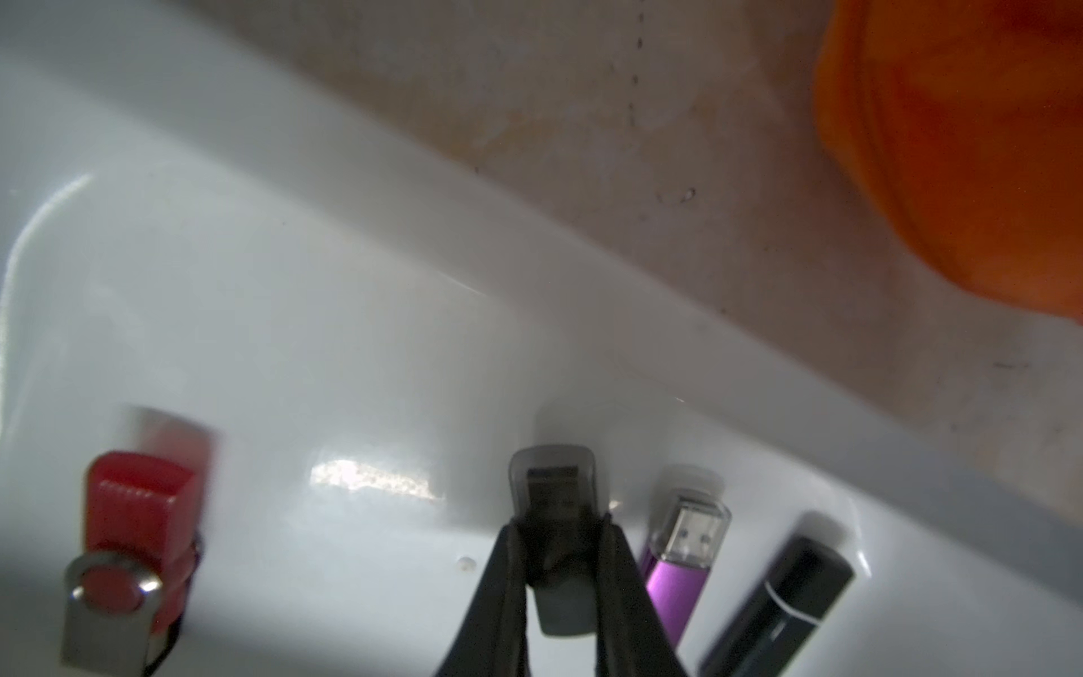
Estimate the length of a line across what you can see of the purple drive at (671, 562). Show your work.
True size ≈ 1.7 cm
Opposite edges: (645, 552), (706, 577)
Size in pixels = √((706 - 645)² + (577 - 552)²) = 66 px
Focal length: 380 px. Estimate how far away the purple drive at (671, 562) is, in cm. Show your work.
Distance from the camera = focal length · true size / size in pixels = 380 · 1.7 / 66 = 9.8 cm
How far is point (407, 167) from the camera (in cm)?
8.0
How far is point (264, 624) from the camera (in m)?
0.098
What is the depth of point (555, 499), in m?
0.084
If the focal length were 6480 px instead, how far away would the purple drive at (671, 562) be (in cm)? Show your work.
Distance from the camera = focal length · true size / size in pixels = 6480 · 1.7 / 66 = 166.9 cm
